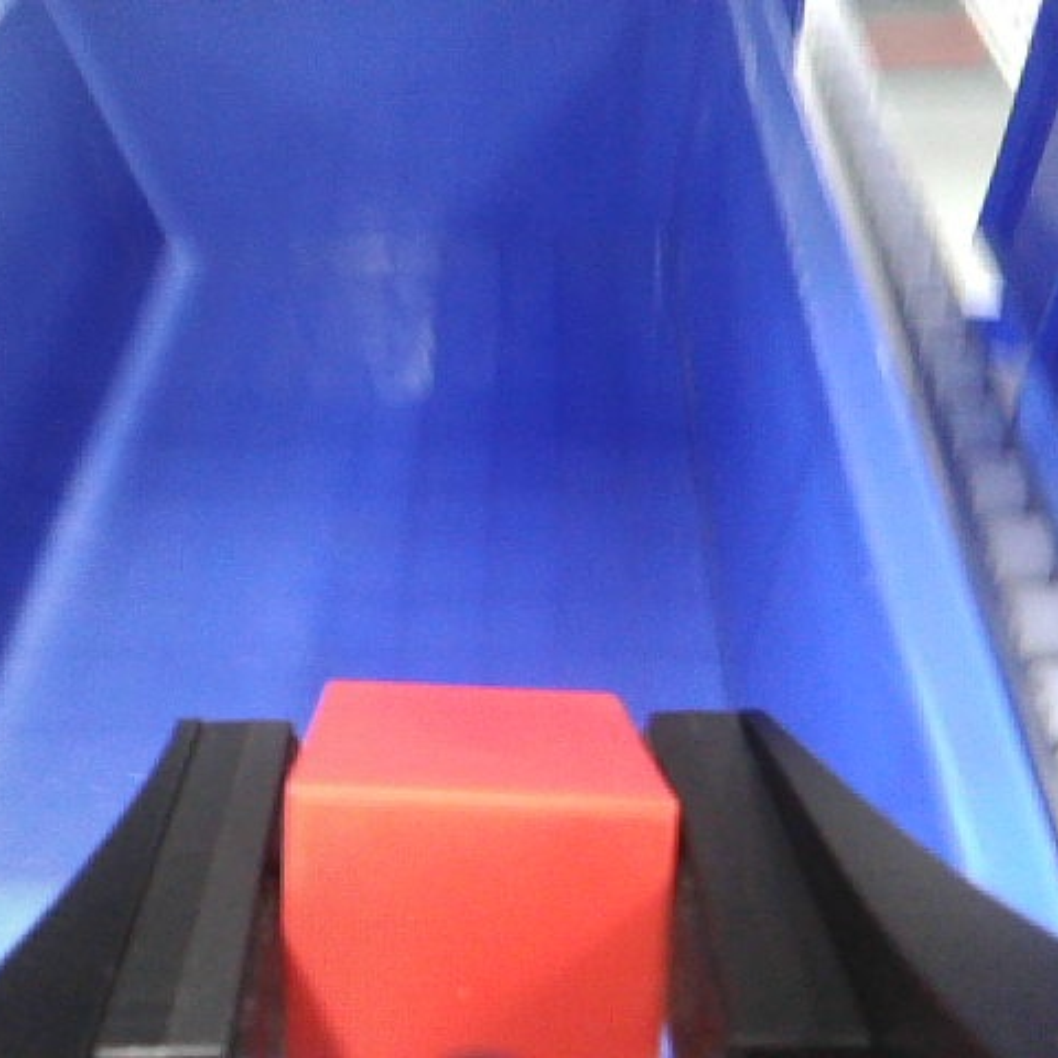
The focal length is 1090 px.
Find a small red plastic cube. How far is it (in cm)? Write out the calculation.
Position in the image: (479, 860)
Edges: (283, 869), (677, 869)
Span in pixels = 677 - 283 = 394 px
Real span ~ 3.3 cm
Distance from the camera = focal length * real span / span in pixels = 1090 * 3.3 / 394 = 9.1 cm
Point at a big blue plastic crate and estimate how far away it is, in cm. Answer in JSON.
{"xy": [424, 397], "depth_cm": 53.7}
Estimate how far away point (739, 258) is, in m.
0.410
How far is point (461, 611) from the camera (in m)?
0.447
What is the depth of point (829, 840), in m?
0.084
